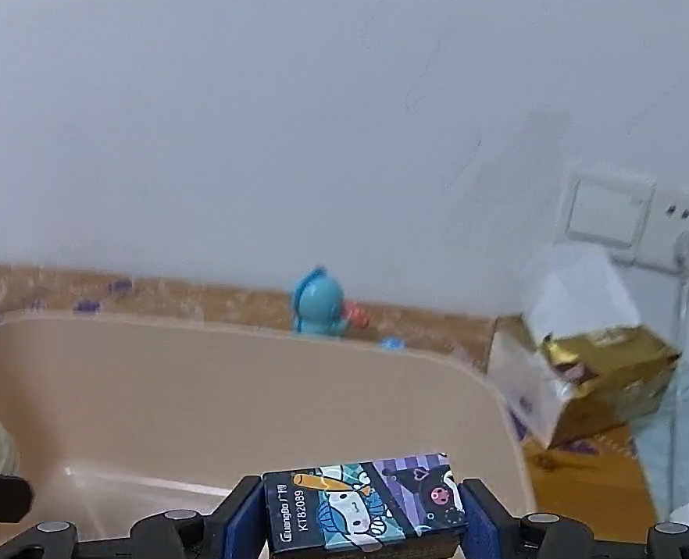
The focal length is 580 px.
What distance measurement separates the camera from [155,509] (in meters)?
0.327

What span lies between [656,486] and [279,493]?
1.421 feet

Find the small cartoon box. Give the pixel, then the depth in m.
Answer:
(366, 520), 0.117 m

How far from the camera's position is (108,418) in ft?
1.094

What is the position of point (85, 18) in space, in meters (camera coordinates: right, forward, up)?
(-0.264, 0.518, 0.276)

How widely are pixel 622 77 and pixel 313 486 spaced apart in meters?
0.488

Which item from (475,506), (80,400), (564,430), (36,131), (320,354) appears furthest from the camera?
(36,131)

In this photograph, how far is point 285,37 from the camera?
0.505m

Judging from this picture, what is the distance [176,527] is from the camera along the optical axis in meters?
0.092

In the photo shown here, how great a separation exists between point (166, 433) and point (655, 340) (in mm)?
379

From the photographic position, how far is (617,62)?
0.463m

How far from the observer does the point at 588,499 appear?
1.176 ft

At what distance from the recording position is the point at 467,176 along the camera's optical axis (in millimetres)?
533

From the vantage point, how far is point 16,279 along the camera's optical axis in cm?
60.7

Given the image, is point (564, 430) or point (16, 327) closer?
point (16, 327)

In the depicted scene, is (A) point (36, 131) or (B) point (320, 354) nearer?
(B) point (320, 354)

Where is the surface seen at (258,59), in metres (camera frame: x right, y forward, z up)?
(-0.080, 0.518, 0.207)

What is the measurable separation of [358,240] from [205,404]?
29.2 cm
